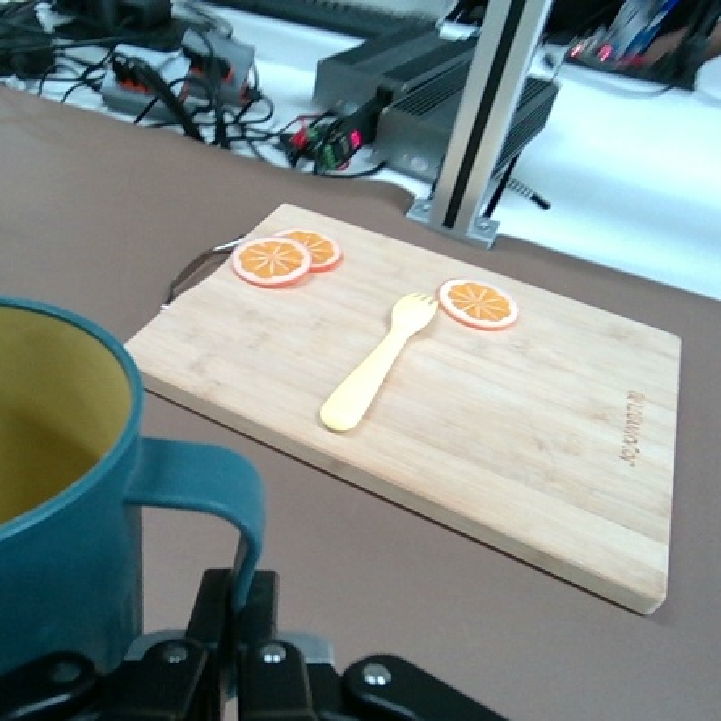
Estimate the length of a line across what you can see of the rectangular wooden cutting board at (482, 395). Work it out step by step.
Physical size ≈ 32.0 cm
Opposite edges: (214, 274), (671, 481)
Apparent size = √((671 − 214)² + (481 − 274)²) = 502 px
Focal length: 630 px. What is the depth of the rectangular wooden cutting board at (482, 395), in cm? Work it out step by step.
Depth = focal length × physical size / apparent size = 630 × 32.0 / 502 = 40.2 cm
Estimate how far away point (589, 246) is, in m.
0.587
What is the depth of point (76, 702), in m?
0.107
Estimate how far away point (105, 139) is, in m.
0.636
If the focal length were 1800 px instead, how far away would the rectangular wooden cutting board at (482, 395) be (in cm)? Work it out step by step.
Depth = focal length × physical size / apparent size = 1800 × 32.0 / 502 = 114.7 cm
